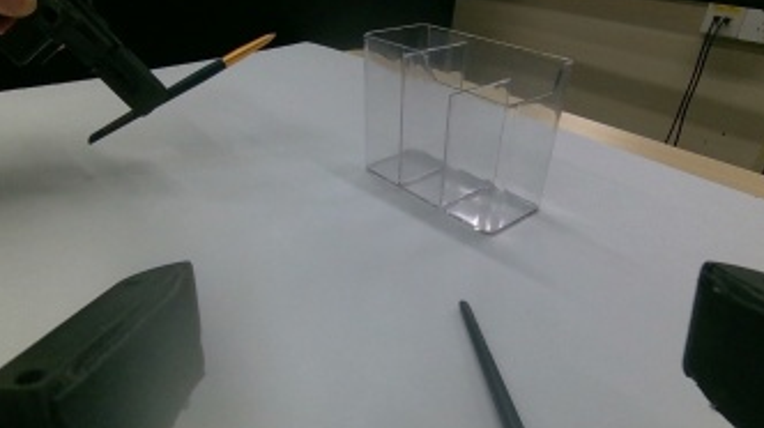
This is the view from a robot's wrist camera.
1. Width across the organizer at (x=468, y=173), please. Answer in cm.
13.0 cm
